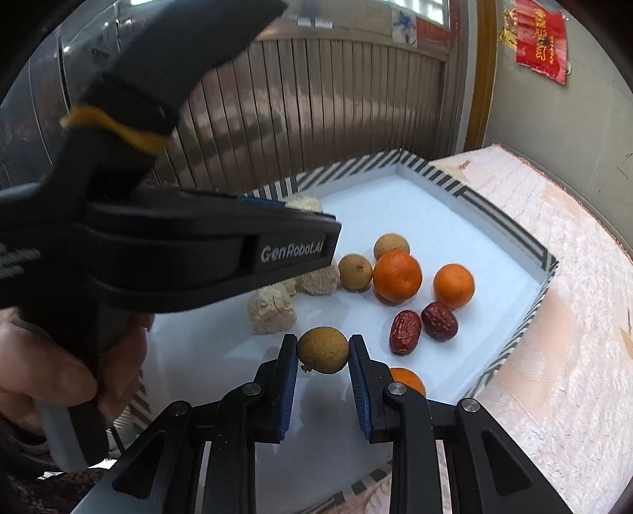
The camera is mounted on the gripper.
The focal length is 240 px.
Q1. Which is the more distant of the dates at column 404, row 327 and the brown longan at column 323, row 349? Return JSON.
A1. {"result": "dates"}

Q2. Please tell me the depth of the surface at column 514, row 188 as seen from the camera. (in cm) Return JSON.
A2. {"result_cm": 27.0}

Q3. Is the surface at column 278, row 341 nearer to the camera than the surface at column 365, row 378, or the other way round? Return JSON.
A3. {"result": "surface at column 365, row 378"}

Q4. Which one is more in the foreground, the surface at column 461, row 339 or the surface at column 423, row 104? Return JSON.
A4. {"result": "surface at column 461, row 339"}

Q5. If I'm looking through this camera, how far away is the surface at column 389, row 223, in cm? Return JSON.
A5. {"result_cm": 21.5}

